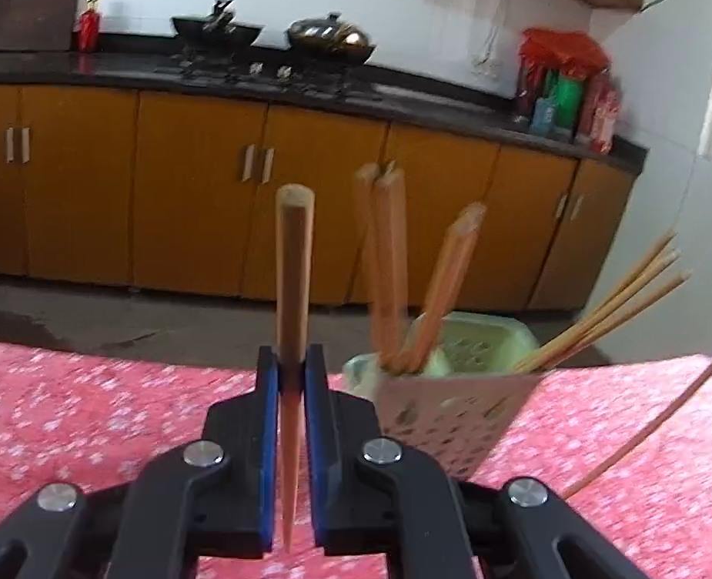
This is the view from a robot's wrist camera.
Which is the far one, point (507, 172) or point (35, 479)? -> Point (507, 172)
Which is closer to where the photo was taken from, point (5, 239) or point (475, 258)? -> Point (5, 239)
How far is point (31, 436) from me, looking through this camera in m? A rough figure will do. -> Approx. 0.28 meters
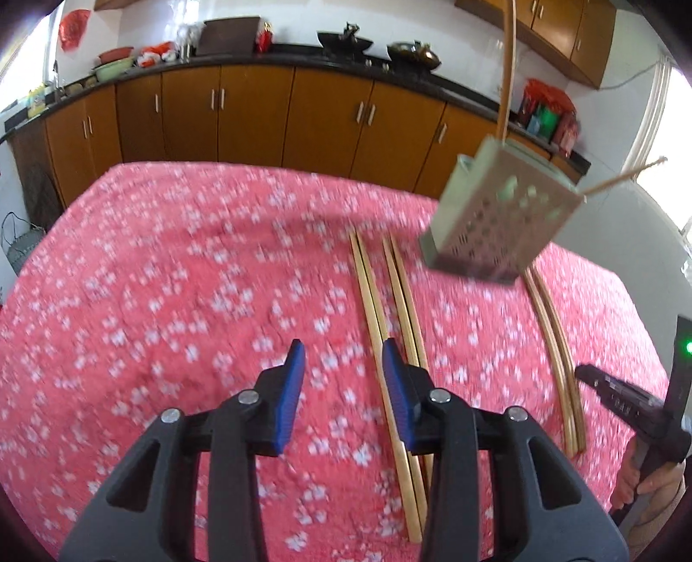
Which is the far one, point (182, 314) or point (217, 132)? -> Point (217, 132)
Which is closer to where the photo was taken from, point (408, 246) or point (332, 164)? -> Point (408, 246)
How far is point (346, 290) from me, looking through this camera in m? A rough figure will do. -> Approx. 0.20 meters
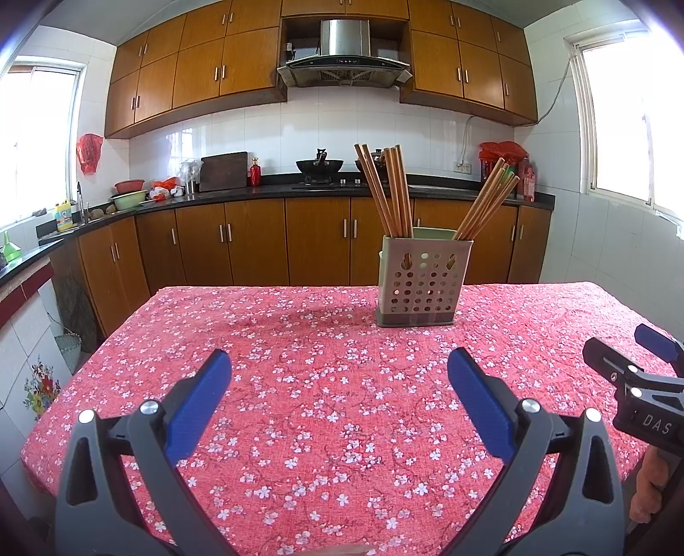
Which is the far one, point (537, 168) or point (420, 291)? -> Point (537, 168)
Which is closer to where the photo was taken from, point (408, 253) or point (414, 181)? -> Point (408, 253)
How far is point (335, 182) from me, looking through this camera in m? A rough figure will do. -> Approx. 1.56 meters
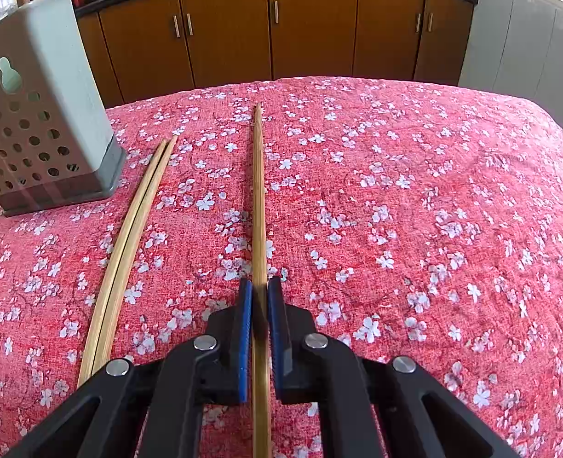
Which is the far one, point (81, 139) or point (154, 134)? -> Point (154, 134)
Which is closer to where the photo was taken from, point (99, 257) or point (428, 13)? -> Point (99, 257)
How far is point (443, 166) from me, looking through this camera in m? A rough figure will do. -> Approx. 0.18 meters
